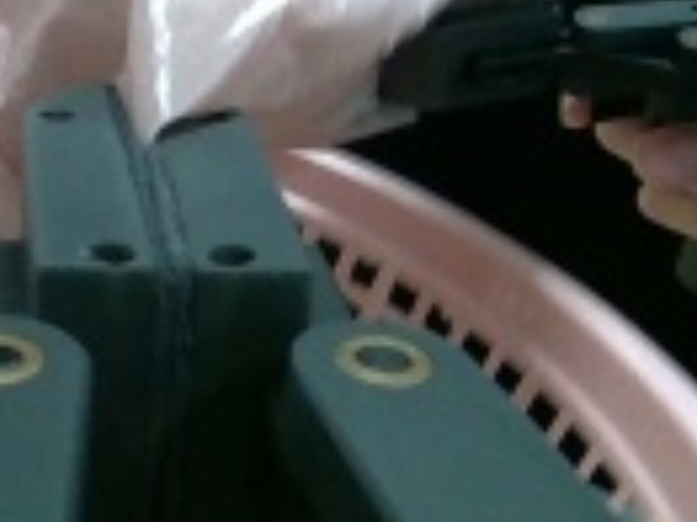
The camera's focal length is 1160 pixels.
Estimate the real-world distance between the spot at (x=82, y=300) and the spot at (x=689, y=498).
17.6 cm
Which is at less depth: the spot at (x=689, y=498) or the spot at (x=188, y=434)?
the spot at (x=188, y=434)
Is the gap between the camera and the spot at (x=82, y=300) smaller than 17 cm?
yes
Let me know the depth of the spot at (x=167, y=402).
8.9 cm
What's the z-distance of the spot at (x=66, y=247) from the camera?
8.8 cm
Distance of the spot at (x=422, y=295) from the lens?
30.2 cm
